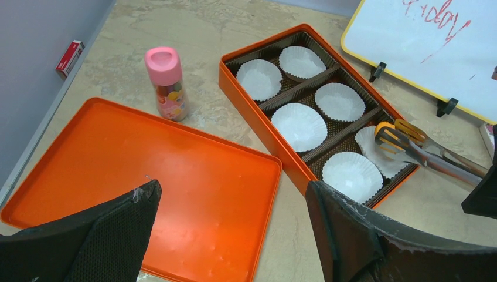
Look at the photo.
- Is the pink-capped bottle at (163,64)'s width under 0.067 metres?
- Yes.
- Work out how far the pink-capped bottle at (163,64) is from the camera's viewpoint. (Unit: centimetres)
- 30.2 centimetres.
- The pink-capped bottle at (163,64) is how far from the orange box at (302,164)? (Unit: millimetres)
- 218 millimetres.
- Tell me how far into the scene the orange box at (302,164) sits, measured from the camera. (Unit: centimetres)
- 34.1 centimetres.
